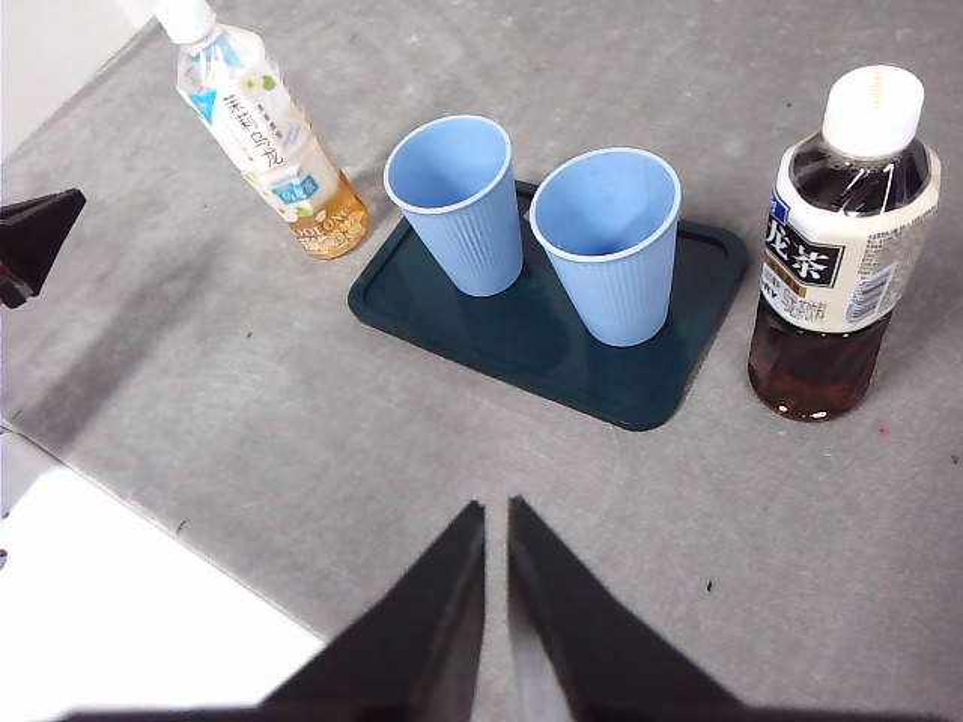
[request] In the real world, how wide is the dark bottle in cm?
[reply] 6.5
